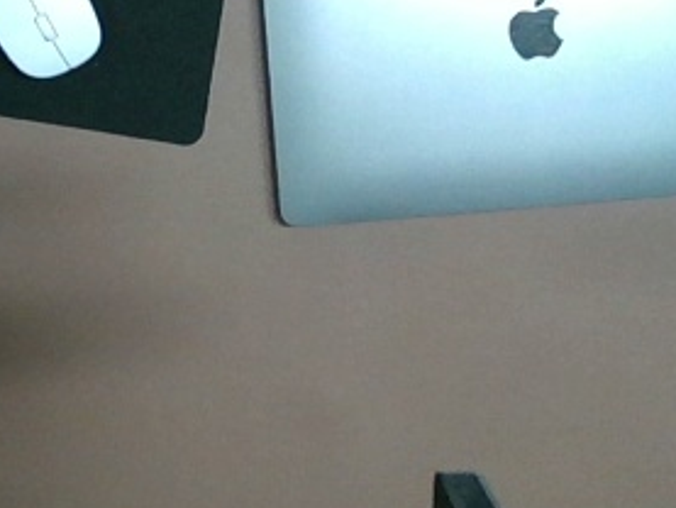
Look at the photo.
the shut laptop at (530,20) camera depth	54.4 centimetres
camera-to-spot at pixel (411,492) distance	61.9 centimetres
estimated 3D distance, the spot at pixel (23,282) to the spot at pixel (416,174)	24.2 centimetres
depth of the spot at pixel (6,106)	52.5 centimetres
Euclidean the shut laptop at (530,20)–the spot at pixel (306,130)	14.2 centimetres
range the spot at pixel (145,404) to the spot at pixel (6,106)	19.9 centimetres
Euclidean the spot at pixel (411,492)–the spot at pixel (628,211)	21.7 centimetres
